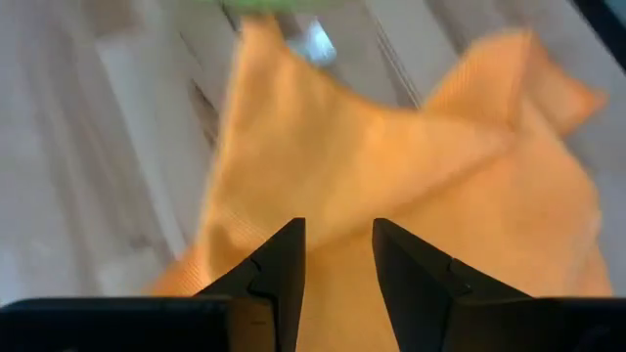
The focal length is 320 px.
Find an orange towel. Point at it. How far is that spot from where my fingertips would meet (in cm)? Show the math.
Where the fingertips would meet: at (344, 234), depth ≈ 11.0 cm
Orange towel: at (460, 167), depth ≈ 18.9 cm
Forward = object depth - fingertip depth = 18.9 - 11.0 = 7.9 cm
Right of the fingertips ≈ 7.7 cm
Down from the fingertips ≈ -2.6 cm
Distance = √(forward² + right² + down²) = √(7.9² + 7.7² + (-2.6)²) = 11.3 cm
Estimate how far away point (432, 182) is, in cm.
18.8
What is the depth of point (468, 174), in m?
0.190
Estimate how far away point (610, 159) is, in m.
0.190
